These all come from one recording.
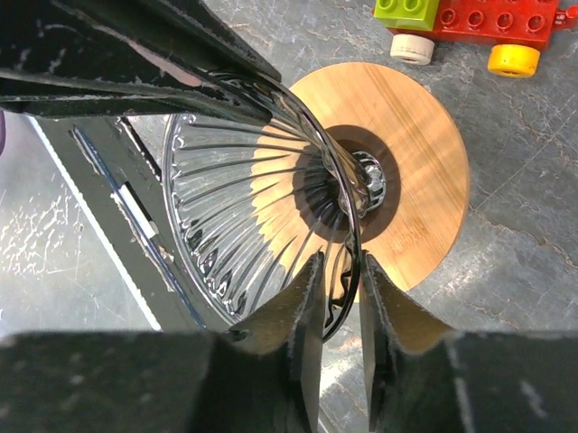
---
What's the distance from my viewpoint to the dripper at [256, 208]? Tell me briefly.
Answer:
It's 7.7 inches away.
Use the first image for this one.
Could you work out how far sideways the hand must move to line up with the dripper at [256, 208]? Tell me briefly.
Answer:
Close to 1.7 inches left.
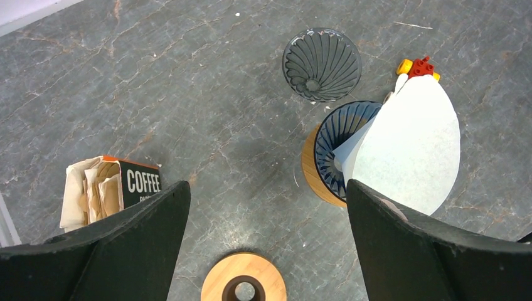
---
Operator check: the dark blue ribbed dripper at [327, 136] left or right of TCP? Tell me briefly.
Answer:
I'd say right.
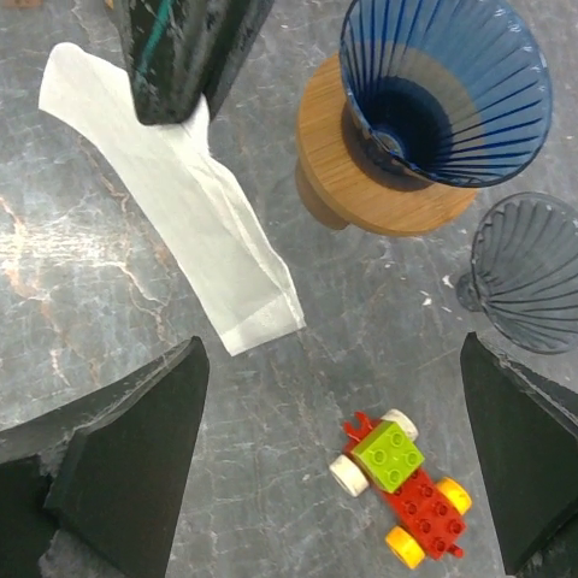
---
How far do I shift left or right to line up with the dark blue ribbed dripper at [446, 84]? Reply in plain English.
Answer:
Roughly 2.1 inches right for the dark blue ribbed dripper at [446, 84].
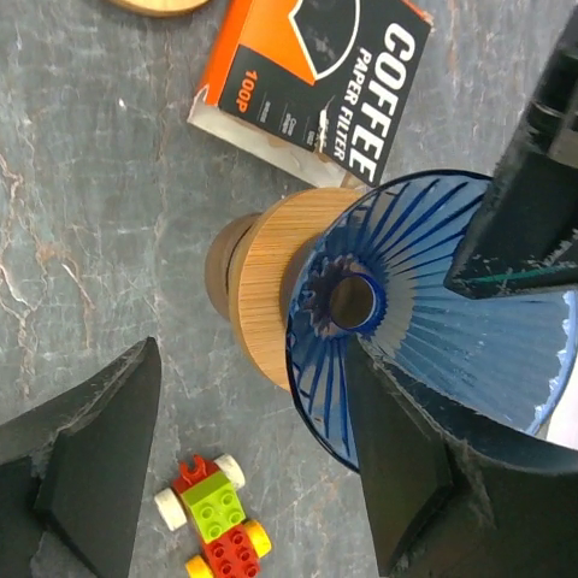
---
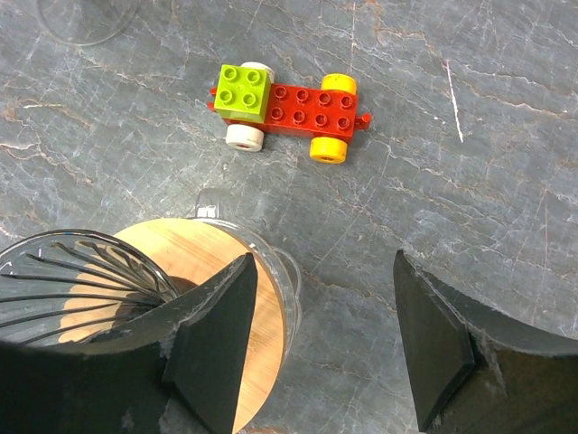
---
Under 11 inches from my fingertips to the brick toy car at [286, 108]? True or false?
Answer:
true
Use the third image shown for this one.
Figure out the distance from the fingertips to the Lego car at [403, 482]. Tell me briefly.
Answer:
About 9.1 inches.
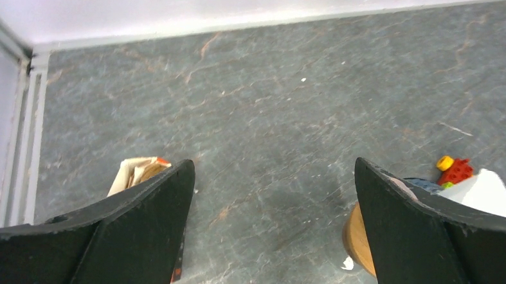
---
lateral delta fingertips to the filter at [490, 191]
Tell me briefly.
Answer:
7.1 inches right or so.
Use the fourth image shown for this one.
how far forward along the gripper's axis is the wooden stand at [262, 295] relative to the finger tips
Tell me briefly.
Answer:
About 2.4 inches.
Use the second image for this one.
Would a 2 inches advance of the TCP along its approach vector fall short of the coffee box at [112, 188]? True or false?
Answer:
true
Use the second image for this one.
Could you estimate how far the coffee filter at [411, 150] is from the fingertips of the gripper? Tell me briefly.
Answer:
4.4 inches in a straight line.
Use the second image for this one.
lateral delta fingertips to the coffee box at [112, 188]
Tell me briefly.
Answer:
My estimate is 6.9 inches left.
